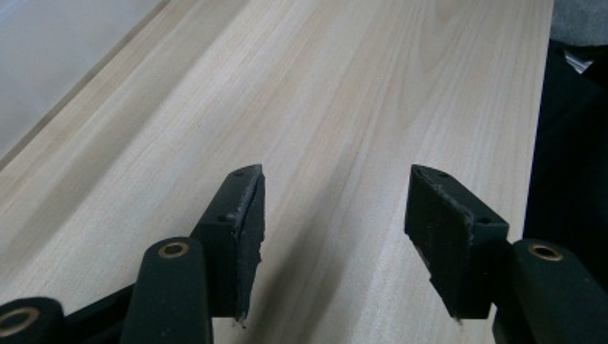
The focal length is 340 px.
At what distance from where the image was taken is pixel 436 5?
201mm

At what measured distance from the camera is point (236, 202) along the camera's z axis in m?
0.080

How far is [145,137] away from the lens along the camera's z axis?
0.445 ft

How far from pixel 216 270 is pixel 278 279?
0.185ft

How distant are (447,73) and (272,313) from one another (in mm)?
150

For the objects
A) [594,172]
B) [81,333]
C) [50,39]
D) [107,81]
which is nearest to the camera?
[81,333]

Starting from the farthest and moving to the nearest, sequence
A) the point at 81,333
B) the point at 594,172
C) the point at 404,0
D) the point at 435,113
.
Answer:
the point at 594,172 > the point at 404,0 > the point at 435,113 > the point at 81,333

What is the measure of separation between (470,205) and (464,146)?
0.101 metres

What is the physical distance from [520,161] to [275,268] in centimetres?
13.3

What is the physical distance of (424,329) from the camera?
12.8 cm

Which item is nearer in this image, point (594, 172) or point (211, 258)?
point (211, 258)

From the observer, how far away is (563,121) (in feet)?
0.894

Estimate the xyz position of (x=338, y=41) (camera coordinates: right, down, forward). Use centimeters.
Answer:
(1.8, -6.8, 17.5)

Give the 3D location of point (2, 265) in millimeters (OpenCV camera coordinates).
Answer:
(-99, 31, 110)

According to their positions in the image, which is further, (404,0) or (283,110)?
(404,0)

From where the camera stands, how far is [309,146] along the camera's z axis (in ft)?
0.487

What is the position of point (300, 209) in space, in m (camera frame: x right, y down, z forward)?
(-0.002, 0.015, 0.137)

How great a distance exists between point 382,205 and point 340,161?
2.6 centimetres

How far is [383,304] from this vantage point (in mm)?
129

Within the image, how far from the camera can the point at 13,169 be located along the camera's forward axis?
0.399ft

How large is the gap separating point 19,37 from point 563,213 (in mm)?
308

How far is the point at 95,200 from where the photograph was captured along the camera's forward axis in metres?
0.123

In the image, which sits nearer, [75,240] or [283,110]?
[75,240]
